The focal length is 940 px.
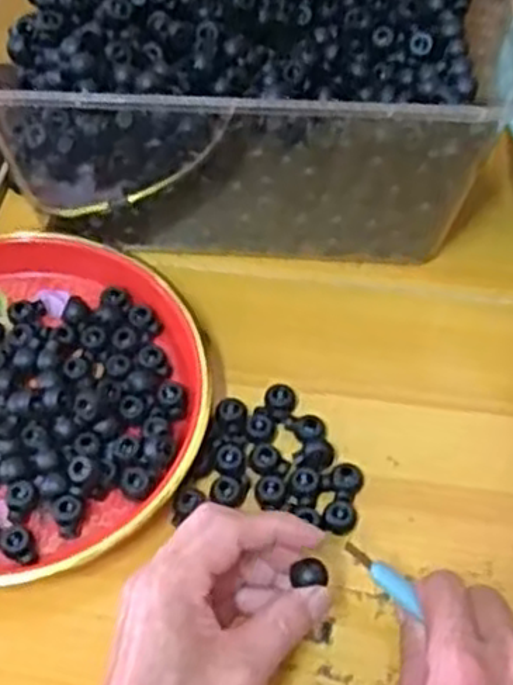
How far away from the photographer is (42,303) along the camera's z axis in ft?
1.824

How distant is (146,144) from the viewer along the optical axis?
495 millimetres

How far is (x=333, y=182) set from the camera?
0.515 metres

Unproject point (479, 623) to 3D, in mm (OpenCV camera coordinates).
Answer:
(97, 122, 416)

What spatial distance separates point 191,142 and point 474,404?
0.701 feet

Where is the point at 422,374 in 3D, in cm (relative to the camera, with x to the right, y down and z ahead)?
(9.5, 1.9, 54.6)

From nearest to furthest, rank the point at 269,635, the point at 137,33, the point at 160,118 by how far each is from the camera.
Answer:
the point at 269,635
the point at 160,118
the point at 137,33

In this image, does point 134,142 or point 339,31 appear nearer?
point 134,142

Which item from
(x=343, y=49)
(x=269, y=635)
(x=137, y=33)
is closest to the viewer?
(x=269, y=635)

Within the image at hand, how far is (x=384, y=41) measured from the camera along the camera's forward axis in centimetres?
59.4

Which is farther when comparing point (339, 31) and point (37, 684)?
point (339, 31)

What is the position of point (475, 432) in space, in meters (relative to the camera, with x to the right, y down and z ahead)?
(0.120, 0.049, 0.524)

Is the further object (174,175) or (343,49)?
(343,49)

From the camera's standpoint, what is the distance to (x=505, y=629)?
0.408 m

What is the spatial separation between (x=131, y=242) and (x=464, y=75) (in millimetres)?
218

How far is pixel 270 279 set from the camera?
57.5 centimetres

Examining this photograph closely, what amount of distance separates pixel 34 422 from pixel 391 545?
0.660 feet

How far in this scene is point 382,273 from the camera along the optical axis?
57.8cm

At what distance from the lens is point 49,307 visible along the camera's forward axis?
0.557 m

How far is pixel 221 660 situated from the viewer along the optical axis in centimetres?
39.2

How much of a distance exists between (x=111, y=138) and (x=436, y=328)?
0.217 metres

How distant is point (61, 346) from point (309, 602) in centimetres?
20.8

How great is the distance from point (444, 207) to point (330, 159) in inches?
3.17
